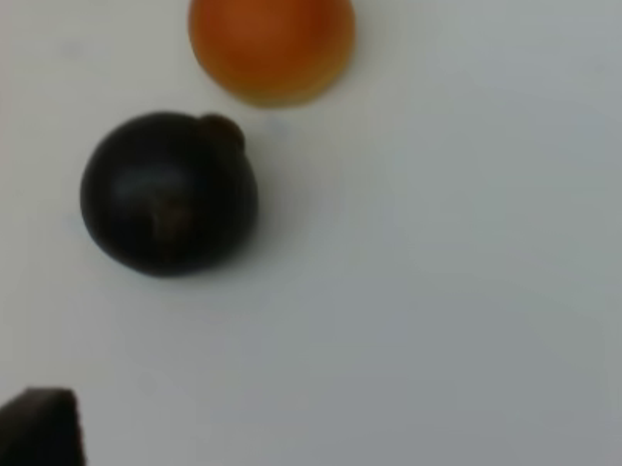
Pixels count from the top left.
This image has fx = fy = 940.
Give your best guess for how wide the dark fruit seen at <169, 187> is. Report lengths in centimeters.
6.1 centimeters wide.

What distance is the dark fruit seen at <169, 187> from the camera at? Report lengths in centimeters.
About 32.5 centimeters.

